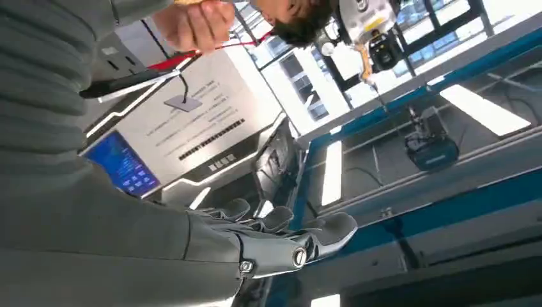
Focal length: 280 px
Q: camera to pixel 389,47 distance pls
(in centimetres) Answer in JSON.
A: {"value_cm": 179.1}
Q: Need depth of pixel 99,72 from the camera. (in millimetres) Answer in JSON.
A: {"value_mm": 944}
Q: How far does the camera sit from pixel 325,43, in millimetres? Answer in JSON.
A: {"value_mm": 1747}
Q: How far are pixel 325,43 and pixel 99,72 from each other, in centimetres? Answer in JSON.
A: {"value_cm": 130.4}
